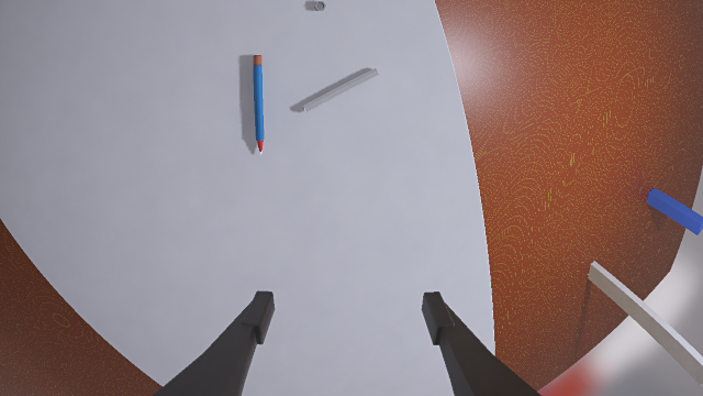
From the viewpoint of this photo, the pen at column 258, row 100 is 30 centimeters away.
Point column 70, row 243 and point column 573, row 17 differ in depth, and the closer of them is point column 70, row 243.
Of point column 546, row 43 and point column 314, row 26, the more remote from the camera is point column 546, row 43.
Checking point column 369, row 337 against point column 544, row 57, the farther from the camera turns out to be point column 544, row 57.
Along the camera's viewing axis, point column 412, row 139 is 37 centimeters out.
